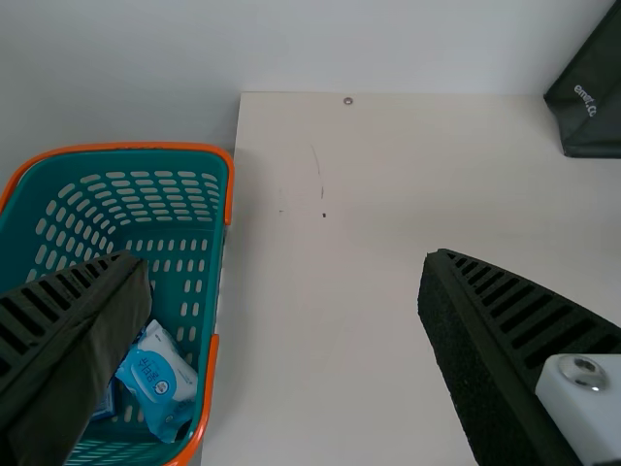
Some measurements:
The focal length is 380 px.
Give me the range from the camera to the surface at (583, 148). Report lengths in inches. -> About 20.9 inches.
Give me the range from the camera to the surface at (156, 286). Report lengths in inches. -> About 23.9 inches.
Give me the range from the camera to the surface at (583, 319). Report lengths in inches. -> About 3.0 inches.
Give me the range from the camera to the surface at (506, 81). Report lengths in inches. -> About 22.9 inches.
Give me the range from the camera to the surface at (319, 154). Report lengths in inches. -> About 21.7 inches.
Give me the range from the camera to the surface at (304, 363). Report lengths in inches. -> About 16.5 inches.
